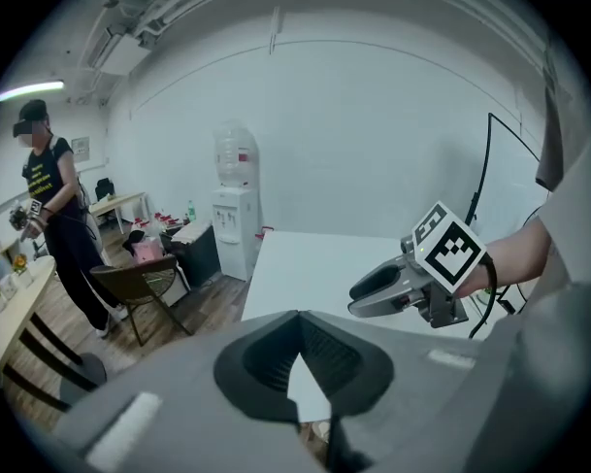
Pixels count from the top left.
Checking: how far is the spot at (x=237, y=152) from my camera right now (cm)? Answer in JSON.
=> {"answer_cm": 91.7}
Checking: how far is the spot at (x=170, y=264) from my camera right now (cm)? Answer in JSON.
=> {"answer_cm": 69.4}
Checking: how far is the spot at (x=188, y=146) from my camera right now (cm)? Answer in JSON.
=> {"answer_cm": 116.7}
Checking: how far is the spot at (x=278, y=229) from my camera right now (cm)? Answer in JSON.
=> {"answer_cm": 132.5}
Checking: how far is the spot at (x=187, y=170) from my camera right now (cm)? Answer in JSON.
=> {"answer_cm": 128.6}
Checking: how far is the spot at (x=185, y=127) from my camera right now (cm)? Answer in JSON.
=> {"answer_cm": 108.8}
